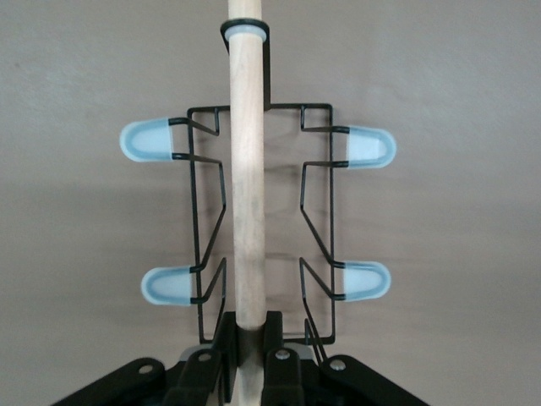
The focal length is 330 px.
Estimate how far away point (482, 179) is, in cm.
31.0
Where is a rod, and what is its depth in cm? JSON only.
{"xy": [245, 46], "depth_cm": 12.8}
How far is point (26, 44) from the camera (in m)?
0.295
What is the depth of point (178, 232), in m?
0.324
